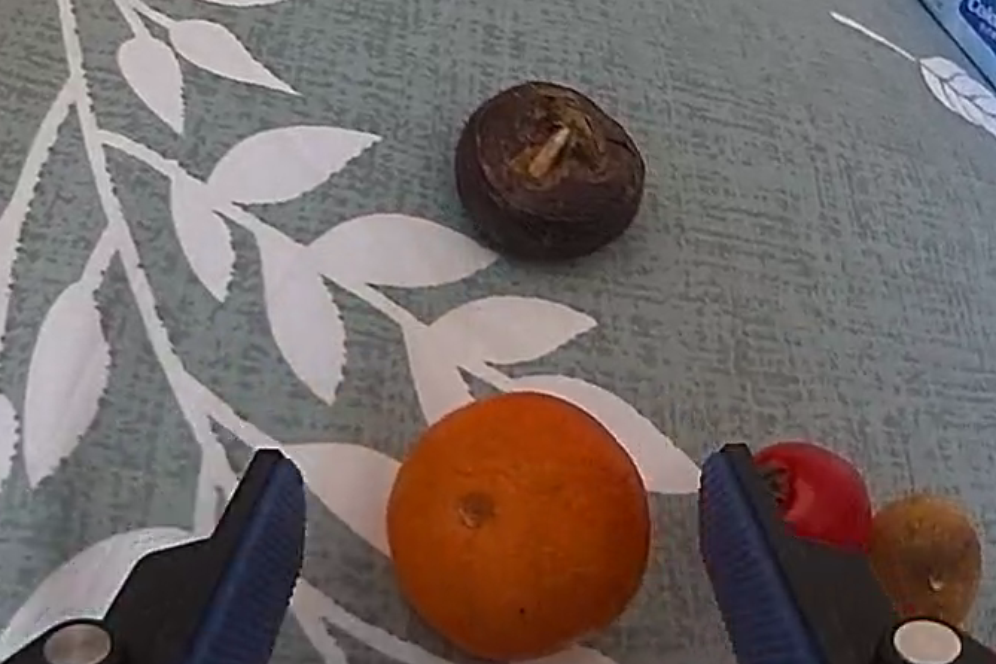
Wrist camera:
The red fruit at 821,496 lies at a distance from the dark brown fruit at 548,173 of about 8 cm.
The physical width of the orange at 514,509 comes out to 4 cm.
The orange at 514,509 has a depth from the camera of 12 cm.
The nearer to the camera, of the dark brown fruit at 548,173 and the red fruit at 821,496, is the red fruit.
